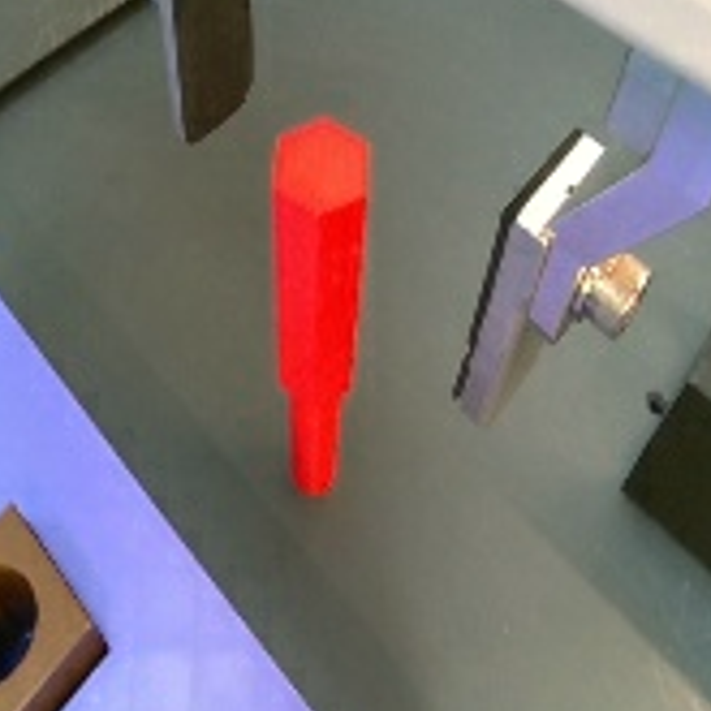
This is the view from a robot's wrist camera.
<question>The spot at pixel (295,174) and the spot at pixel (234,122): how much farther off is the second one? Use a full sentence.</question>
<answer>Along the optical axis, the spot at pixel (234,122) is offset behind the spot at pixel (295,174) by 0.155 m.</answer>
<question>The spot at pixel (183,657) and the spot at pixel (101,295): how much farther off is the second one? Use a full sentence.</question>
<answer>Along the optical axis, the spot at pixel (101,295) is offset behind the spot at pixel (183,657) by 0.108 m.</answer>
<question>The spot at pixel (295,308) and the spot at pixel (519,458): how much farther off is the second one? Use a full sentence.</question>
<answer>Along the optical axis, the spot at pixel (519,458) is offset behind the spot at pixel (295,308) by 0.071 m.</answer>
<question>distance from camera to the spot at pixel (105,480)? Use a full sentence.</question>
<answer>In this image, the depth of the spot at pixel (105,480) is roughly 0.156 m.</answer>
